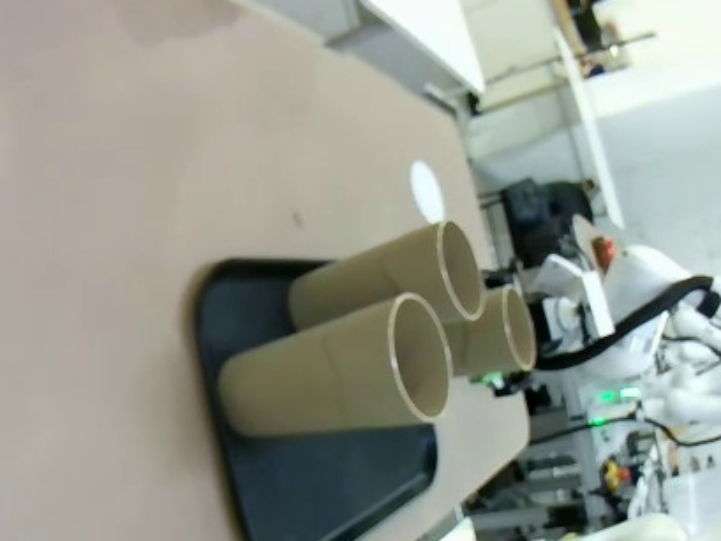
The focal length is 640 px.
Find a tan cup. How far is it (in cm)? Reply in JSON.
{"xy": [369, 369], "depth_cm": 39.1}
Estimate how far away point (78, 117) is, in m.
0.390
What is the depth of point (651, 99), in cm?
349.1
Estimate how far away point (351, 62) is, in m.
0.789
